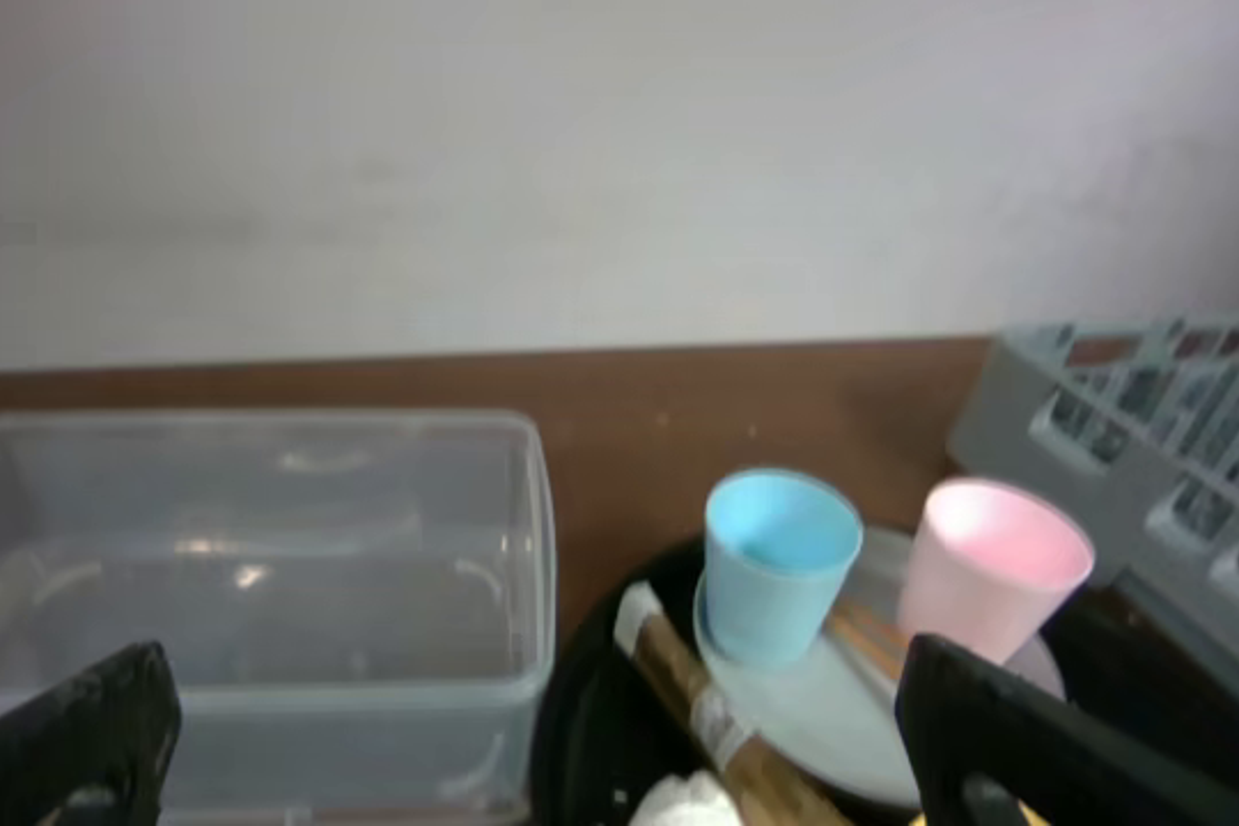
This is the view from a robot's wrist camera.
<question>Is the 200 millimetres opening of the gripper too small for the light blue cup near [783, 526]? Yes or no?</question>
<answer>no</answer>
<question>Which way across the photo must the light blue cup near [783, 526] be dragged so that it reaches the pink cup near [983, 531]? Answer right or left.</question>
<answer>right</answer>
